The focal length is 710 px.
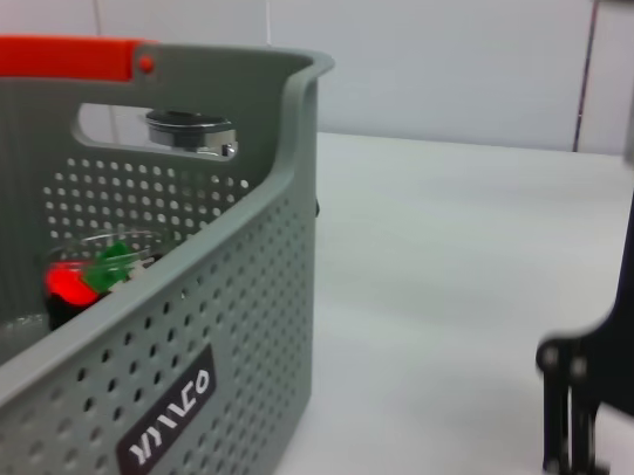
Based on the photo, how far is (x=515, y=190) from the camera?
27.76 inches

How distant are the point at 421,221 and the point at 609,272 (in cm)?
16.1

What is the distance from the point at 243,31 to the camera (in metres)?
0.827

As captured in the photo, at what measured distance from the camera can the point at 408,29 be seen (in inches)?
33.07

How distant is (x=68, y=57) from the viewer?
1.350ft

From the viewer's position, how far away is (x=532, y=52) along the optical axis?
2.617 feet

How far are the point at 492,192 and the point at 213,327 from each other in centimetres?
49.3

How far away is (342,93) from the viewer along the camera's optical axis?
2.948 feet

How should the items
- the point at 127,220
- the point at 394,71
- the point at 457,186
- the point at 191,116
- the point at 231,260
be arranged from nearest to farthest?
the point at 231,260
the point at 127,220
the point at 191,116
the point at 457,186
the point at 394,71

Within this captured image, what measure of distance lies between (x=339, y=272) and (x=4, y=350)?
24.3 centimetres

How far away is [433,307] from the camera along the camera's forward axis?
50.0 cm

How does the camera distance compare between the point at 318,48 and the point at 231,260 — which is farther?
the point at 318,48

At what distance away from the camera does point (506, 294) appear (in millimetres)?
516

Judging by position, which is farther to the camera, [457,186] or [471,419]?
[457,186]

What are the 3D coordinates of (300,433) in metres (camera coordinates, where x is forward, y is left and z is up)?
(0.380, 0.009, -0.105)

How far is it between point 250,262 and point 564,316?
28.2 centimetres

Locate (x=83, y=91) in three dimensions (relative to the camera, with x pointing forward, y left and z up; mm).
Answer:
(416, 136, 85)

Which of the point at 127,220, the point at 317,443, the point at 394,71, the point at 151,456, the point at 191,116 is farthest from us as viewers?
the point at 394,71

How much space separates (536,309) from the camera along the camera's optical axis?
0.497 metres

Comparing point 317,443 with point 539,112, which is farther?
point 539,112

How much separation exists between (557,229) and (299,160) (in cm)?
37.9

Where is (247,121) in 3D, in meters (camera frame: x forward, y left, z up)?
(0.380, 0.037, 0.062)

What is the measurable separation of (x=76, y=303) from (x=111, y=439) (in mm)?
153
